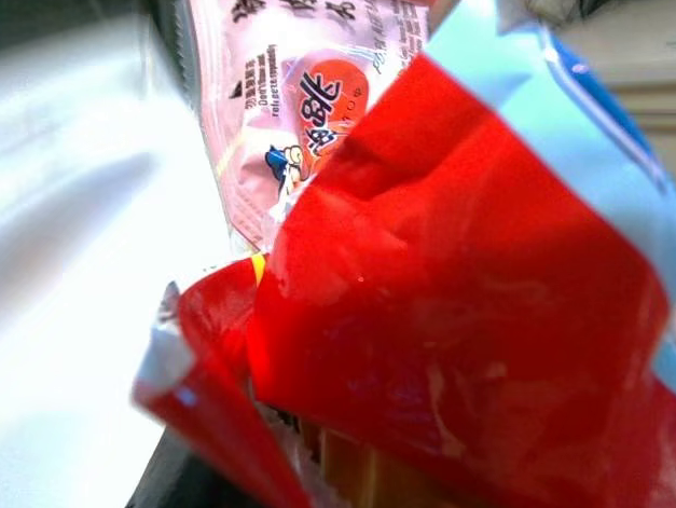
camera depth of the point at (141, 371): 60 mm.
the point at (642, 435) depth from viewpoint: 62 mm.
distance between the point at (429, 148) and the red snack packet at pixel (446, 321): 27 mm.
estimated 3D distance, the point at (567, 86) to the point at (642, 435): 52 mm.
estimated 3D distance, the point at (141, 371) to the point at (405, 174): 48 mm.
